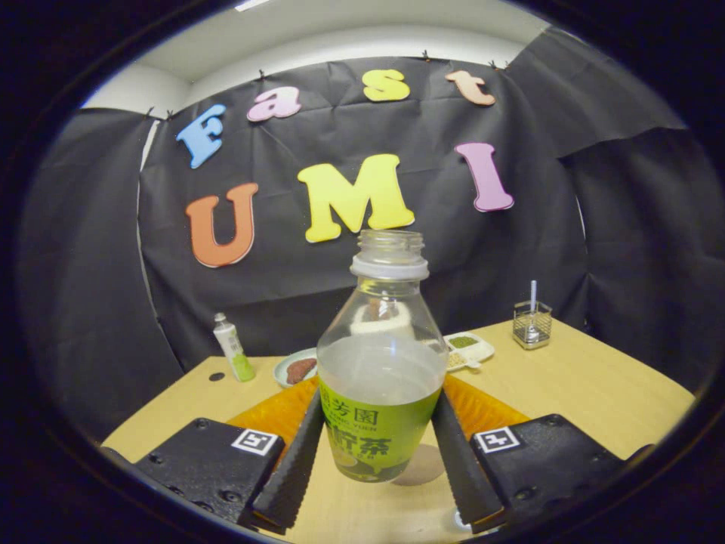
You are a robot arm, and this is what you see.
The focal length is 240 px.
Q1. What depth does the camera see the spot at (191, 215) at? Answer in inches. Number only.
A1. 28

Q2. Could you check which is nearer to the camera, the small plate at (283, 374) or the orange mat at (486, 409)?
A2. orange mat

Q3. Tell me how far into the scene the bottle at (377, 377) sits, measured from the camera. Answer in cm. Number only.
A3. 9

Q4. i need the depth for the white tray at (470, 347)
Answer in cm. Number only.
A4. 51

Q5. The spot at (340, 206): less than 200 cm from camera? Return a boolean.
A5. True

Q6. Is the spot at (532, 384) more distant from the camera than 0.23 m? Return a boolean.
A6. True

